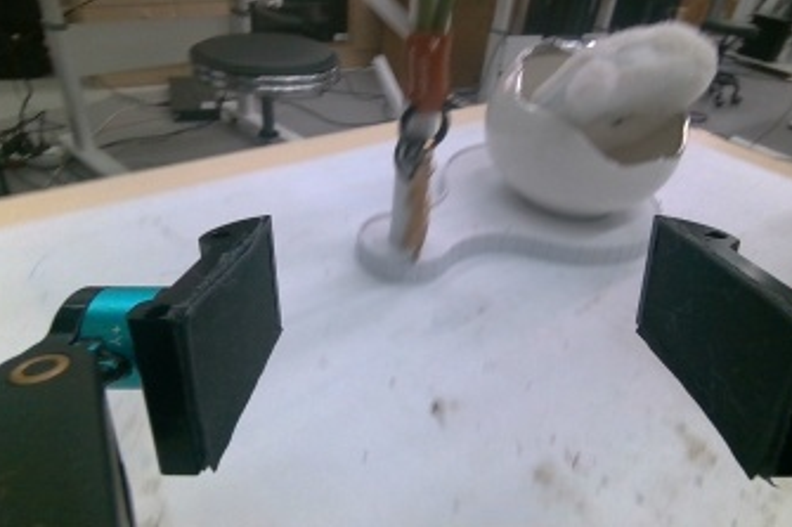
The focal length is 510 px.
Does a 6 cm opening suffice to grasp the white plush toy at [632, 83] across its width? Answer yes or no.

no

